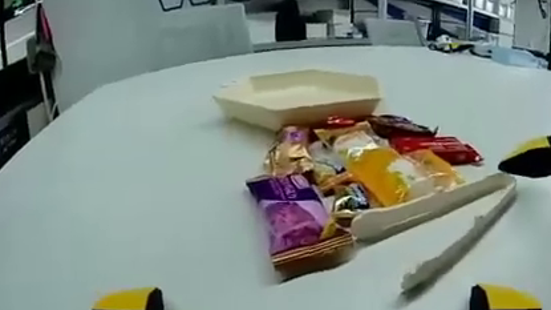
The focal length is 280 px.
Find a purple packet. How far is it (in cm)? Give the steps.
Location: (290, 201)
Endpoints: (266, 217), (320, 198)
Apparent size = sqrt((320 - 266)^2 + (217 - 198)^2) = 57 px
True size ≈ 3.3 cm
Depth = focal length * true size / apparent size = 280 * 3.3 / 57 = 16.2 cm
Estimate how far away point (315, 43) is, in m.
2.291
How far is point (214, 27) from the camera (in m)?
1.116
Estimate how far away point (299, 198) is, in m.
0.163
